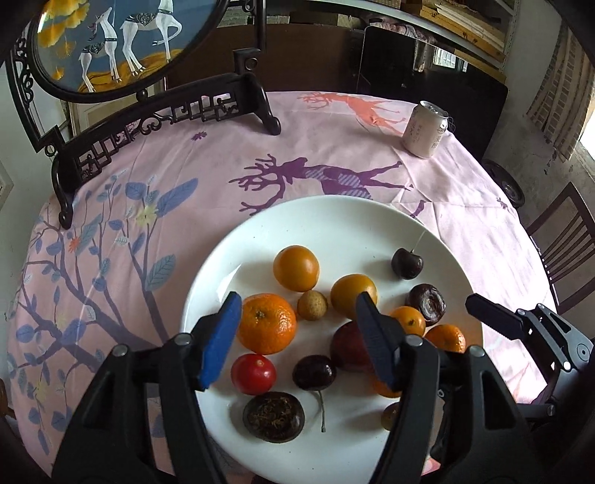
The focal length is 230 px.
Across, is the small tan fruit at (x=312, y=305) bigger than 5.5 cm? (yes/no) No
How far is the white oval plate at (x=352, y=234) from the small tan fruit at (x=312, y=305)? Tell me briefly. It comes to 8.7 cm.
